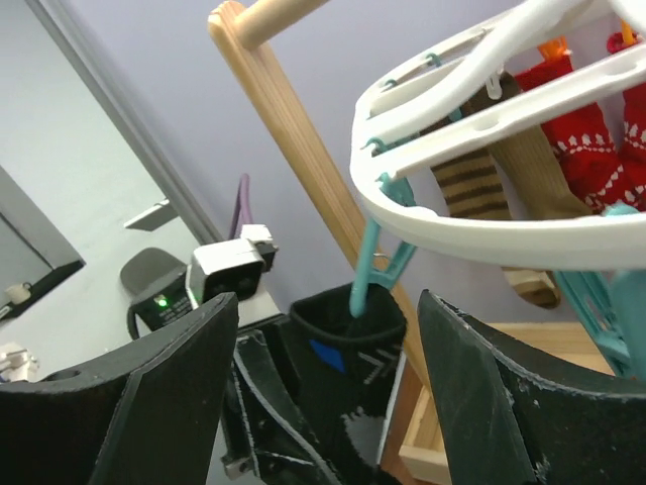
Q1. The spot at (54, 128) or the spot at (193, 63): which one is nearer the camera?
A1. The spot at (193, 63).

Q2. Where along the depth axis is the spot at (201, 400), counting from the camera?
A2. ~103 mm.

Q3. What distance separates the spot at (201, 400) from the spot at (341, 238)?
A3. ~336 mm.

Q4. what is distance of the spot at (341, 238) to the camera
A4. ~433 mm.

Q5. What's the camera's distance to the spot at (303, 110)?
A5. ~395 mm.

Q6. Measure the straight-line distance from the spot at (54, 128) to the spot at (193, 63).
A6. ~1912 mm.

